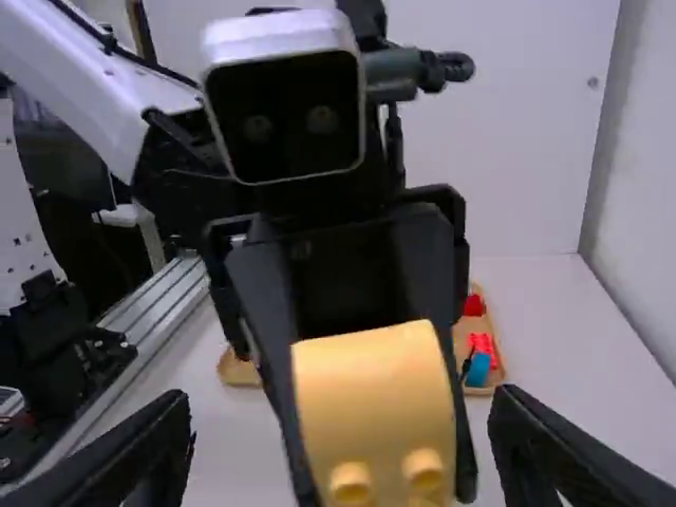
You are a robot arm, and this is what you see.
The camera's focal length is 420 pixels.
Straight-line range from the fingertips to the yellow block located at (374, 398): 1.4 cm.
